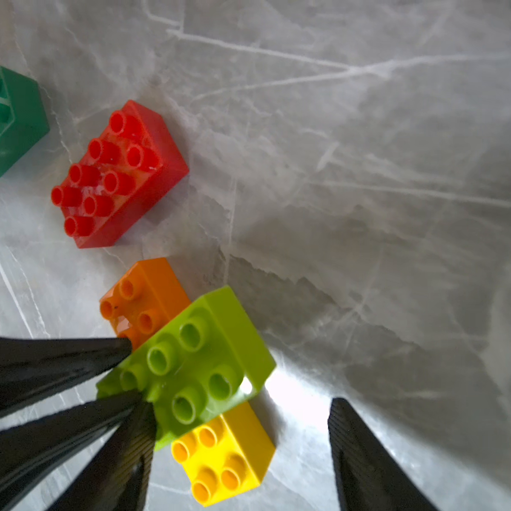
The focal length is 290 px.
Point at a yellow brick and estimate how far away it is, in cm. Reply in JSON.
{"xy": [226, 465], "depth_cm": 11.0}
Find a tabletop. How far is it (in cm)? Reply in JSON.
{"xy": [403, 221], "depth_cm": 9.8}
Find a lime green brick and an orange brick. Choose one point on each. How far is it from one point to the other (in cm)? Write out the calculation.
Lime green brick: pixel (204, 354), depth ≈ 9.1 cm
Orange brick: pixel (147, 288), depth ≈ 12.4 cm
Gap across the image ≈ 3.2 cm
Depth gap = 12.4 - 9.1 = 3.3 cm
Total distance = √(gap across the image² + depth gap²) = √(3.2² + 3.3²) = 4.6 cm
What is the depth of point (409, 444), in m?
0.103
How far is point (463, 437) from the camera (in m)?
0.096
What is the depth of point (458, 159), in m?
0.090
